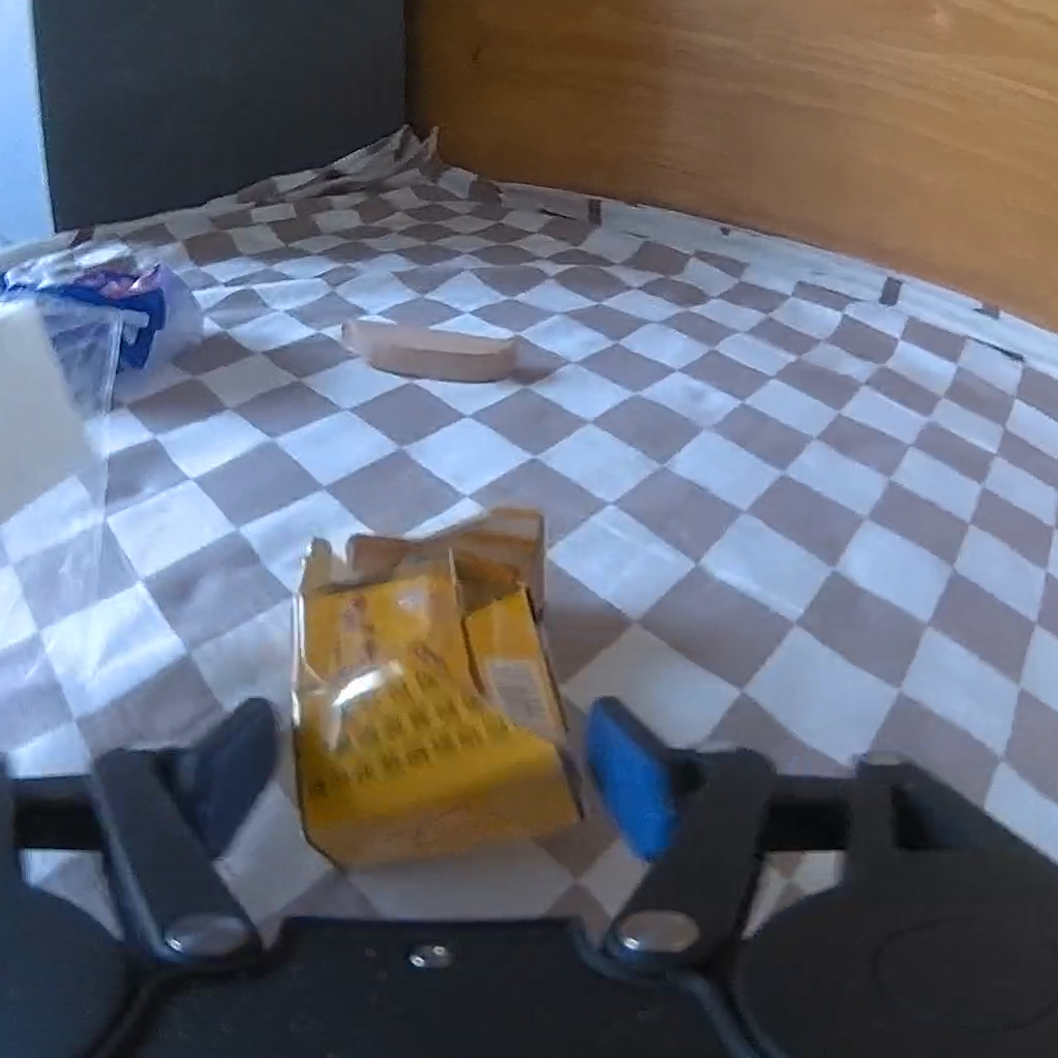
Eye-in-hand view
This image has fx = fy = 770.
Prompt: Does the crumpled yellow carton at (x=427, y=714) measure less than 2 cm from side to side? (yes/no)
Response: no

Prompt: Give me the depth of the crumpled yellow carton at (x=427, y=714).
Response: It's about 12.4 cm away.

